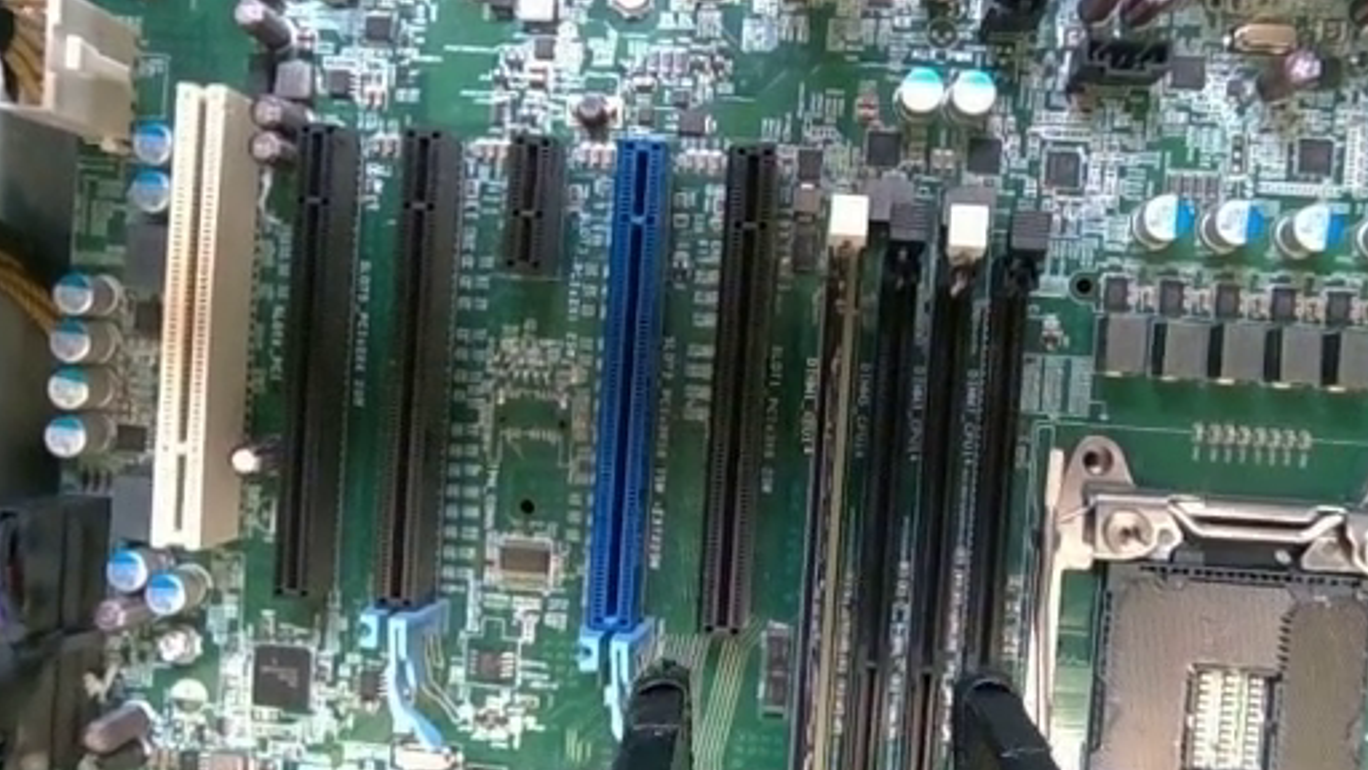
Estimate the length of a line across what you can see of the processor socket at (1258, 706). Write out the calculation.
Actual size ≈ 4.9 cm
Edge pixels: (1096, 691), (1362, 717)
Size in pixels = √((1362 − 1096)² + (717 − 691)²) = 267 px
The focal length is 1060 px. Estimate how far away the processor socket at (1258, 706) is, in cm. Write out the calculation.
Depth = focal length × actual size ÷ size in pixels = 1060 × 4.9 ÷ 267 = 19.5 cm
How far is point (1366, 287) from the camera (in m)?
0.193
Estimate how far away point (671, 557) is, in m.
0.202
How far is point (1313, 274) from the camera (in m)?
0.193
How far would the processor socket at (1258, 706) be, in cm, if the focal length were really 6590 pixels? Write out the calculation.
Depth = focal length × actual size ÷ size in pixels = 6590 × 4.9 ÷ 267 = 120.9 cm
